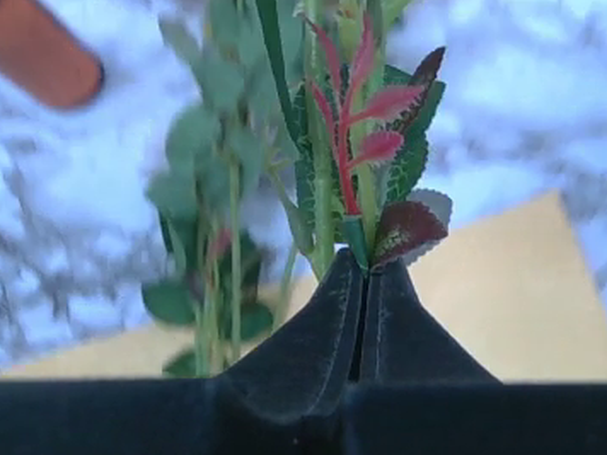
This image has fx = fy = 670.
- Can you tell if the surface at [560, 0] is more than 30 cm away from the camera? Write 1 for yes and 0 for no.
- 1
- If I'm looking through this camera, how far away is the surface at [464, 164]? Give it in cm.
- 45.1 cm
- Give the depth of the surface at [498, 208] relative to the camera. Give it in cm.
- 43.9 cm
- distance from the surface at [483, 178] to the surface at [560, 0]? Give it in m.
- 0.152 m
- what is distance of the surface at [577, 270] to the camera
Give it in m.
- 0.417 m
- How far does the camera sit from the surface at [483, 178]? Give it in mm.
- 446 mm
